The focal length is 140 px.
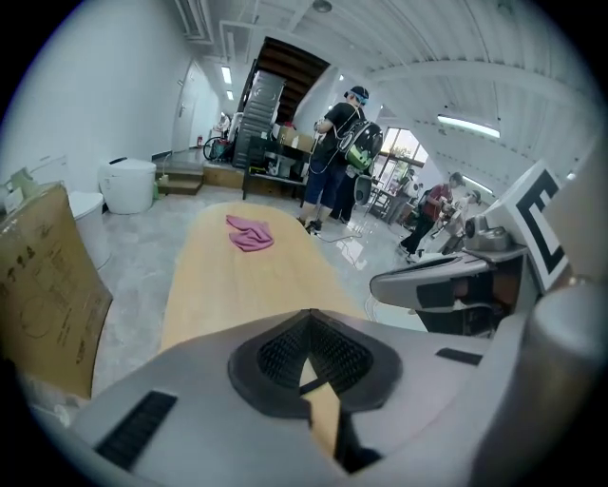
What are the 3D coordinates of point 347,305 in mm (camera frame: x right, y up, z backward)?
(119, -198, -391)

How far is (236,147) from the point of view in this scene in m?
1.949

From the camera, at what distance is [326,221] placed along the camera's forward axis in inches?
84.97

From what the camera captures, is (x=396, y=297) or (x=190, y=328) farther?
(x=190, y=328)

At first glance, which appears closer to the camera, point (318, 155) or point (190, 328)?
point (190, 328)

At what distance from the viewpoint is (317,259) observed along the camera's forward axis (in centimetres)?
53.6

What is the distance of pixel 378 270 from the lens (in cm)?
150.4

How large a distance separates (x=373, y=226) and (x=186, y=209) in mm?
3154

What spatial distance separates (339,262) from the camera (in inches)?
54.22

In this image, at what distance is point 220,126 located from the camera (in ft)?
15.022

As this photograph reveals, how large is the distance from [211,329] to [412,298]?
329 millimetres

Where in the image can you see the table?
[218, 295]

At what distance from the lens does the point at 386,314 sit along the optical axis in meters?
1.011

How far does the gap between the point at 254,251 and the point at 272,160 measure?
2483 mm

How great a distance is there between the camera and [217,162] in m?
2.153

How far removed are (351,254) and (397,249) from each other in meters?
1.305

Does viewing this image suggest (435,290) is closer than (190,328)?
Yes

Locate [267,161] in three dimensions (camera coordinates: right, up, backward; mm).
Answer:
(-730, 1436, -2400)
